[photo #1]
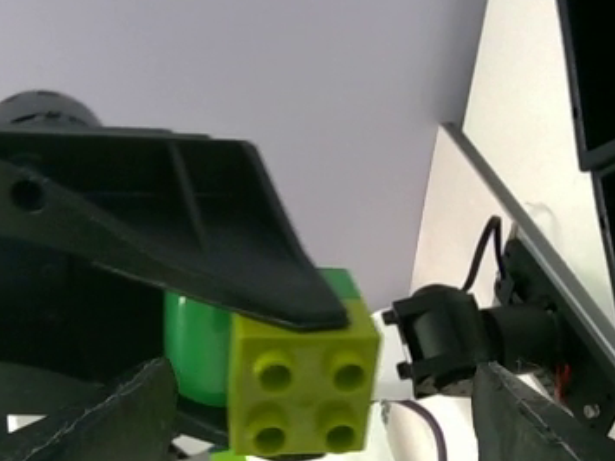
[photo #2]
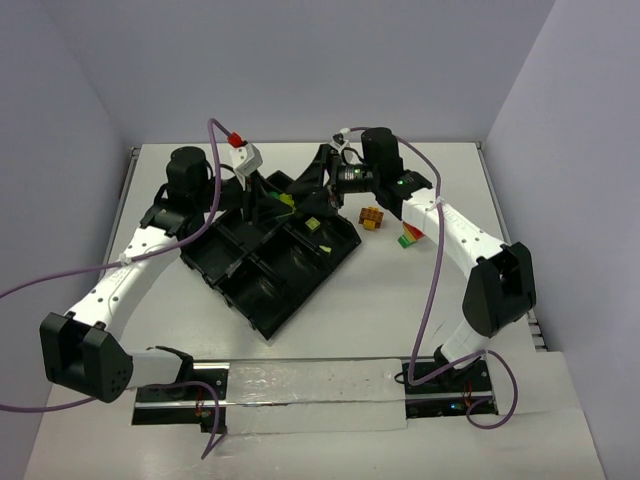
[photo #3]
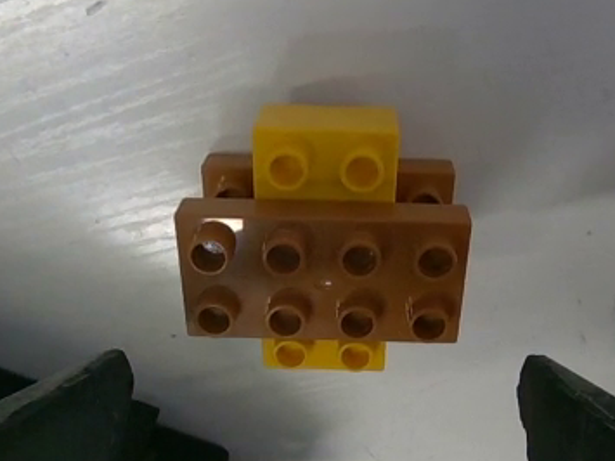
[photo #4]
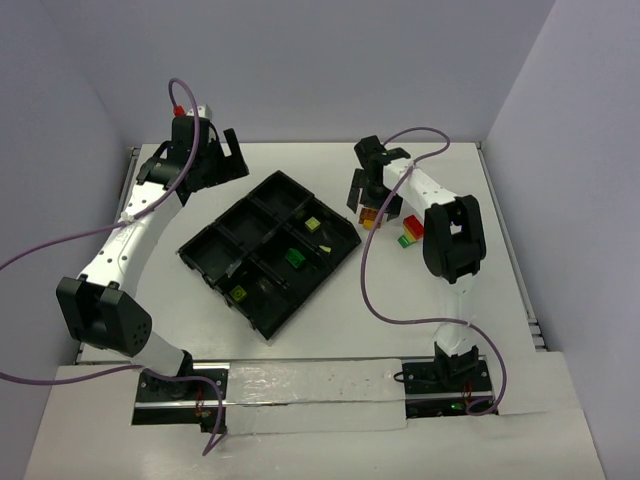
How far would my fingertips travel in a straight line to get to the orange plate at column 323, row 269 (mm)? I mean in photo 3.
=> 22mm
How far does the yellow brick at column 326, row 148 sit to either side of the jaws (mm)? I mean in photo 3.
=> right by 1mm
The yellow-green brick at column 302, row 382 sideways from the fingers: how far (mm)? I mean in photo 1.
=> left by 4mm
